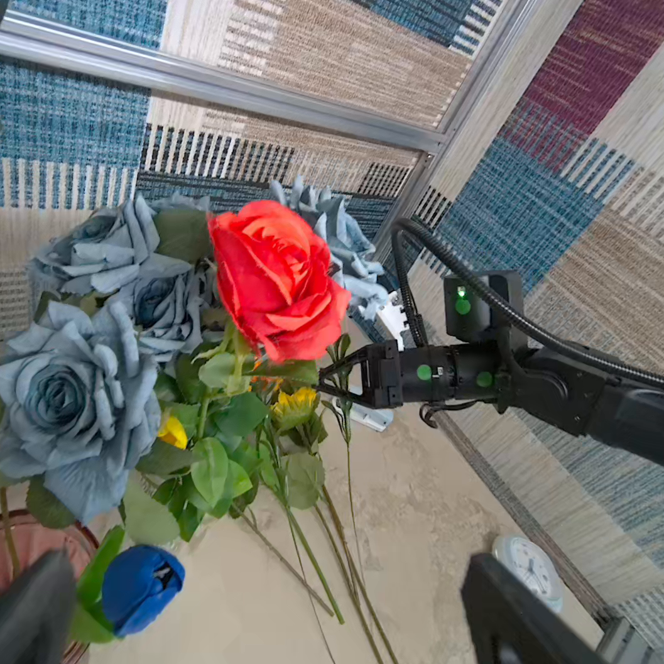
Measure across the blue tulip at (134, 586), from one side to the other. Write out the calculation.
Physical span ≈ 3.3 cm
Opposite edges: (110, 565), (161, 610)
Apparent span = √((161 - 110)² + (610 - 565)²) = 68 px
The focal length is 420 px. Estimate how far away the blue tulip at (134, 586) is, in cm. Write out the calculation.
Depth = focal length × physical span / apparent span = 420 × 3.3 / 68 = 20.4 cm
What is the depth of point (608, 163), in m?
0.626
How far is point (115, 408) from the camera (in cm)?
21.1
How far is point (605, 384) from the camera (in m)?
0.317
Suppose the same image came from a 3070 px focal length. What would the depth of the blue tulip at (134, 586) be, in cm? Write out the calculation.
Depth = focal length × physical span / apparent span = 3070 × 3.3 / 68 = 149.0 cm
